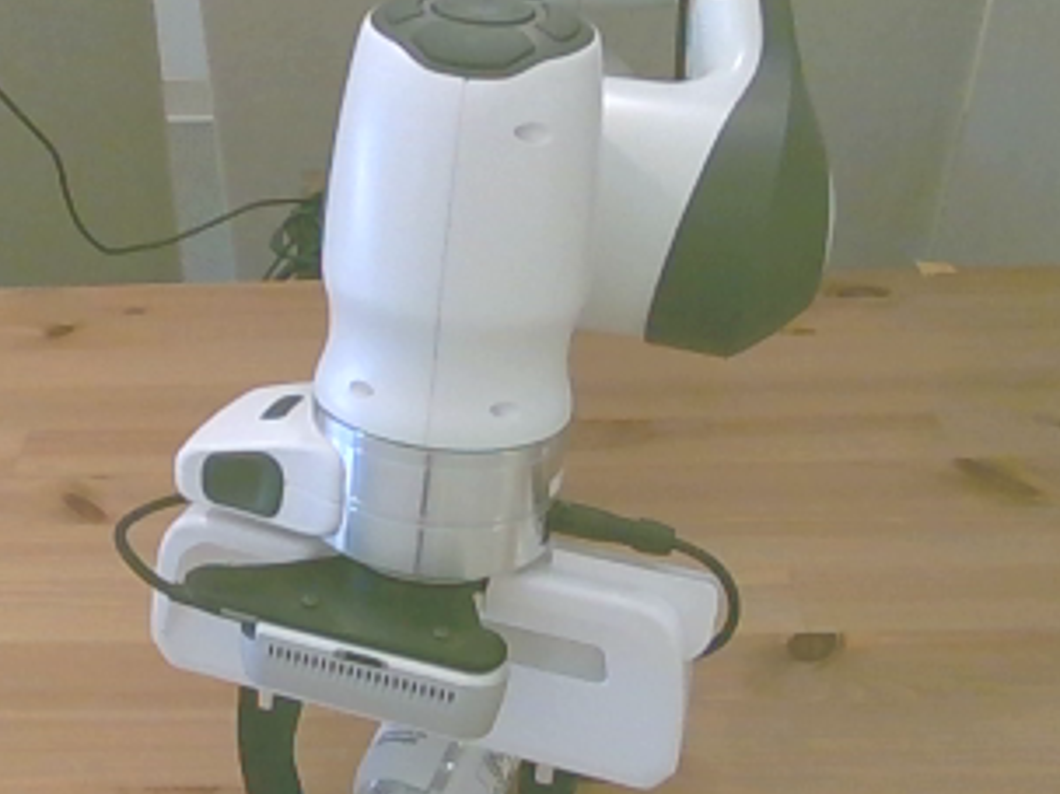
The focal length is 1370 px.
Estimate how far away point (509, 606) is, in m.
0.467
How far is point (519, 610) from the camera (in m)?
0.466
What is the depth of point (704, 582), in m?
0.456
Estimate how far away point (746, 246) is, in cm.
46.9
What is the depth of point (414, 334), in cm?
41.8
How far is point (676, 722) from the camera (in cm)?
46.2
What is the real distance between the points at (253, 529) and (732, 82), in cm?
23.8
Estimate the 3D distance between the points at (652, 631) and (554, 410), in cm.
8.0
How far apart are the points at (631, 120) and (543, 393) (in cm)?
11.1
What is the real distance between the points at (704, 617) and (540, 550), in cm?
5.9
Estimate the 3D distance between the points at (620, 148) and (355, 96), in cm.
11.1
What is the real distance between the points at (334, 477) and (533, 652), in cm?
9.5
